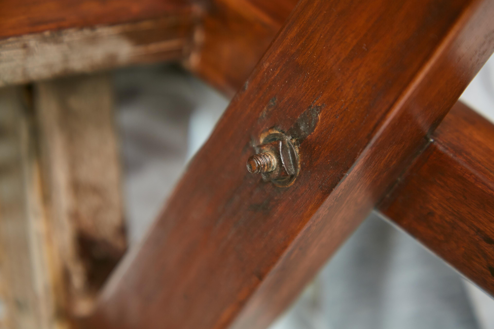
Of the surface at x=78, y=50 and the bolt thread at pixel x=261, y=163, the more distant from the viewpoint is the surface at x=78, y=50.
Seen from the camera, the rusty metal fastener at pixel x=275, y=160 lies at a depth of 15.4 centimeters.
